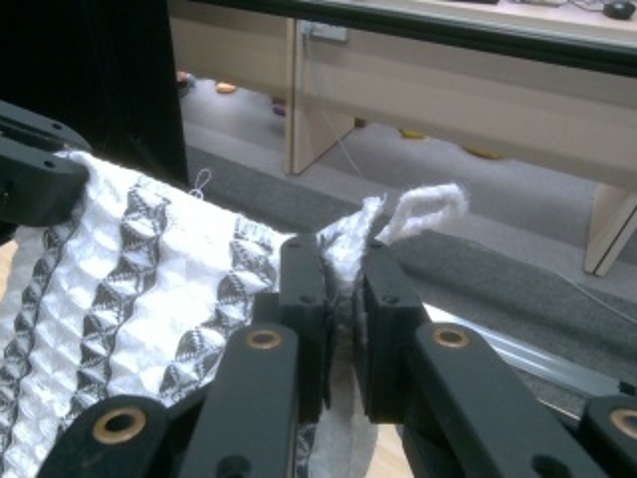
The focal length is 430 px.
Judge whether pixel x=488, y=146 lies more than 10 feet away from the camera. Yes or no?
No
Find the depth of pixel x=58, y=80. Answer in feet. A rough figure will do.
4
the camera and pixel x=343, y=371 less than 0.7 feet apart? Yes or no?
Yes
